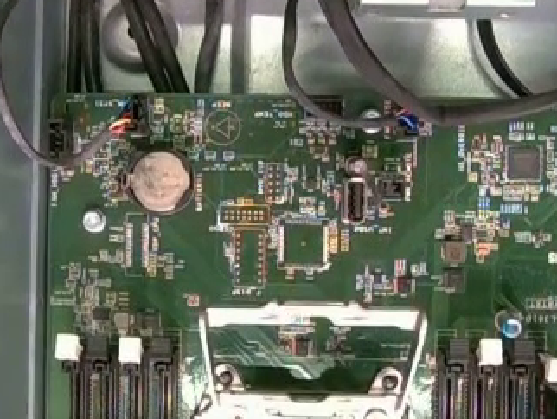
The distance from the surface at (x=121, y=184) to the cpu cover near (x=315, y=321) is 80 millimetres.
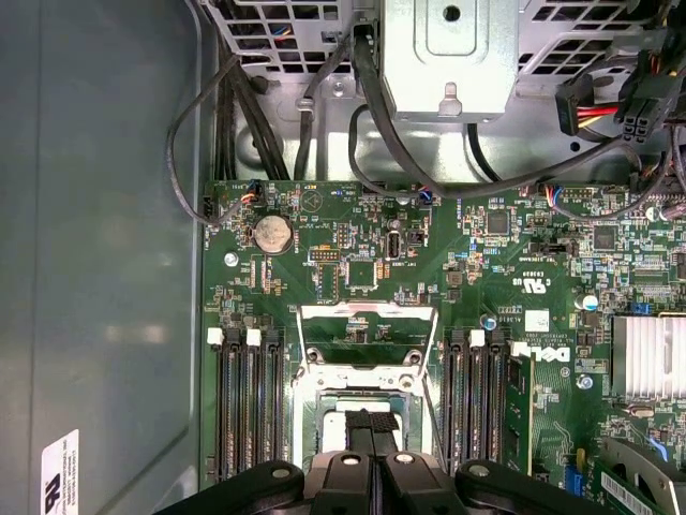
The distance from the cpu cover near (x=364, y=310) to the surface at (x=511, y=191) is 104 millimetres.
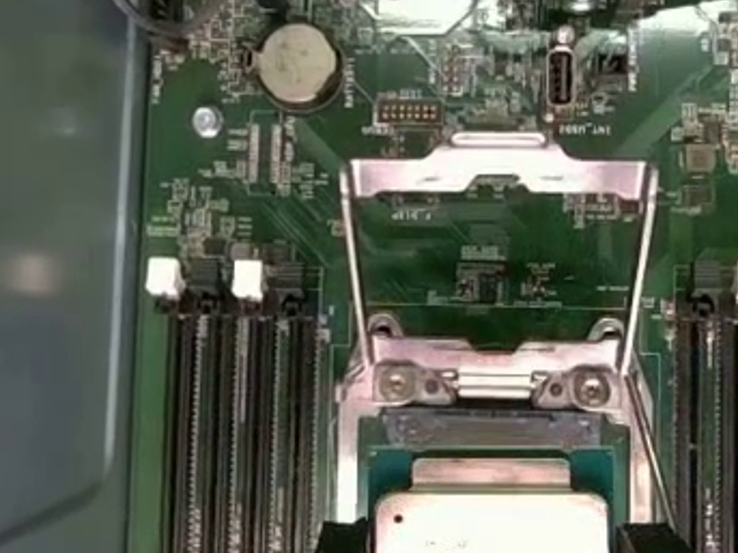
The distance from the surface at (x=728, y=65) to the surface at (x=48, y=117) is 158 millimetres.
